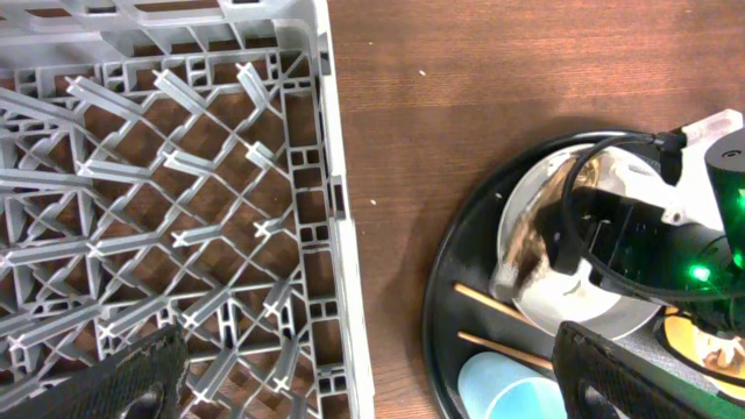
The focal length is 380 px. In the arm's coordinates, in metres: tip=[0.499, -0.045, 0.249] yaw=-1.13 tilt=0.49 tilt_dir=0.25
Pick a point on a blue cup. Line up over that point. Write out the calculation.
Blue cup: pixel (520, 400)
Going straight down, the gripper lands at: (347, 267)
Offset right in the image ≈ 0.147 m
Offset up in the image ≈ -0.117 m
Image right, in the arm's axes = (cos(yaw), sin(yaw)) = (cos(-1.13), sin(-1.13)) = (0.427, -0.904)
Image up, in the arm's axes = (-sin(yaw), cos(yaw)) = (0.904, 0.427)
Move = offset right × image right + offset up × image up = 0.147 × (0.427, -0.904) + (-0.117) × (0.904, 0.427) = (-0.043, -0.183) m
Target = tip + move = (0.499, -0.045) + (-0.043, -0.183) = (0.456, -0.228) m
Length of the move = √((-0.043)² + (-0.183)²) = 0.188 m
Lined up already (within 0.02 m)? 0.188 ≥ 0.02, so no
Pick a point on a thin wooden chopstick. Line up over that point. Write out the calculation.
Thin wooden chopstick: pixel (474, 339)
Going straight down, the gripper lands at: (347, 267)
Offset right in the image ≈ 0.125 m
Offset up in the image ≈ -0.080 m
Image right, in the arm's axes = (cos(yaw), sin(yaw)) = (cos(-1.13), sin(-1.13)) = (0.427, -0.904)
Image up, in the arm's axes = (-sin(yaw), cos(yaw)) = (0.904, 0.427)
Move = offset right × image right + offset up × image up = 0.125 × (0.427, -0.904) + (-0.080) × (0.904, 0.427) = (-0.019, -0.147) m
Target = tip + move = (0.499, -0.045) + (-0.019, -0.147) = (0.480, -0.192) m
Length of the move = √((-0.019)² + (-0.147)²) = 0.148 m
Lined up already (within 0.02 m)? 0.148 ≥ 0.02, so no
